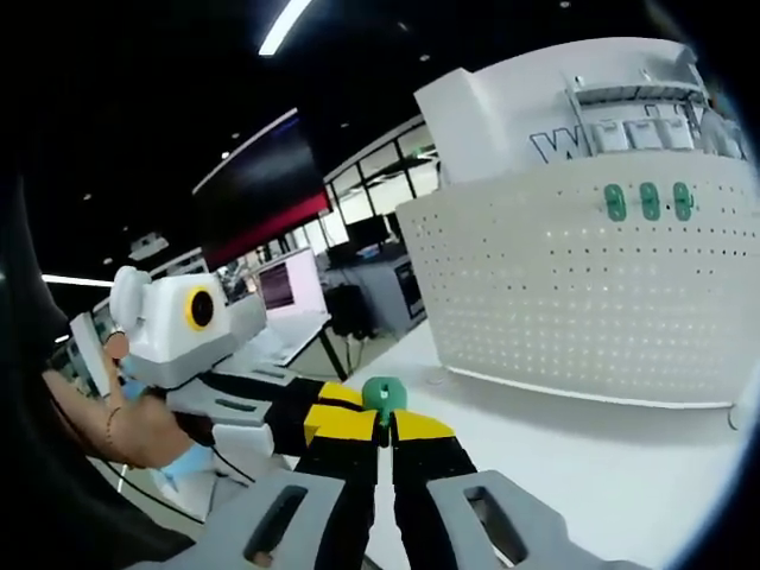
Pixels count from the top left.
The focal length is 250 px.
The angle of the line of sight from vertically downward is 77 deg.
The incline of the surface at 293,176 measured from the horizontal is 90 deg.
